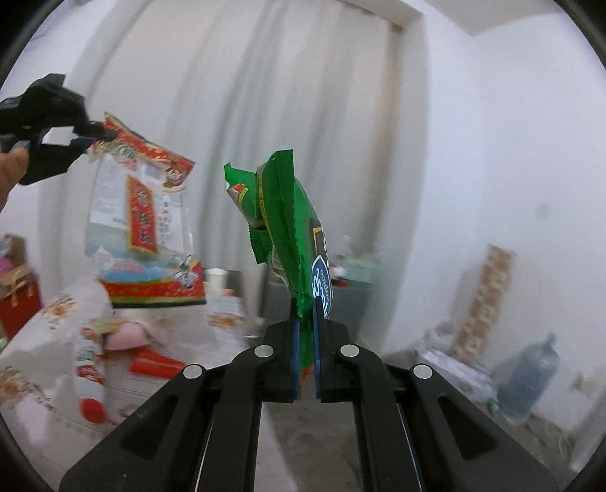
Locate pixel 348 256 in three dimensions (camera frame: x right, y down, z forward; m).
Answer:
(0.258, 0.032, 1.340)

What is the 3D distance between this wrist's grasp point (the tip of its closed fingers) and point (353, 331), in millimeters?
1329

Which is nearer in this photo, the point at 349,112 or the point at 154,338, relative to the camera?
the point at 154,338

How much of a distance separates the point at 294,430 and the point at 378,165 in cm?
151.8

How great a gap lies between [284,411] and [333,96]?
1.67 m

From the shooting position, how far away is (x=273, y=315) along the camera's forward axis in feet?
3.77

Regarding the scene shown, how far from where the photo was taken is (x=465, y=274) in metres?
1.37

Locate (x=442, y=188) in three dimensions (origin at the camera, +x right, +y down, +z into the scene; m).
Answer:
(0.837, -0.377, 1.199)

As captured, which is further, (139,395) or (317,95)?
(317,95)

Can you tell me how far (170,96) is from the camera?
85.5 centimetres

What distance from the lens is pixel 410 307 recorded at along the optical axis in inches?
52.11

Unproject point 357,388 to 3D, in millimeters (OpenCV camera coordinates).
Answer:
(16, 40, 59)

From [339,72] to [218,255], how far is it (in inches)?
52.31

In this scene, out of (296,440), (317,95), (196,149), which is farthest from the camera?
(317,95)

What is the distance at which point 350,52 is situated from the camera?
3.741 ft

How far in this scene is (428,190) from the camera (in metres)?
1.17

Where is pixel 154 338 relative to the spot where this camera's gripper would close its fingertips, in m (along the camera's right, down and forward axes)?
(-0.306, 0.144, 0.255)

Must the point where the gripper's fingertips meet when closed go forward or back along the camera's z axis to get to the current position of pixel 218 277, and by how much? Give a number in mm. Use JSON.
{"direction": "forward", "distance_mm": 658}

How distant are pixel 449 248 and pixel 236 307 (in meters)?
1.35

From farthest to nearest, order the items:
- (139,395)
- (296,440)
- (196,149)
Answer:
(196,149) → (296,440) → (139,395)

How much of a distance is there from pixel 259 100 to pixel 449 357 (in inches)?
71.62

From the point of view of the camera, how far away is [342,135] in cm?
128.9

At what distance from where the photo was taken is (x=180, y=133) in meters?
0.93

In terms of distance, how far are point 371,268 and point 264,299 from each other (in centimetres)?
63.1

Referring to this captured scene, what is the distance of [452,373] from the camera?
99.1cm

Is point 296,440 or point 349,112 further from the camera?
point 349,112

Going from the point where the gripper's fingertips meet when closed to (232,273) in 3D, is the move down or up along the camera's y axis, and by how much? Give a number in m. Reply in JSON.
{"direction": "down", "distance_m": 0.069}
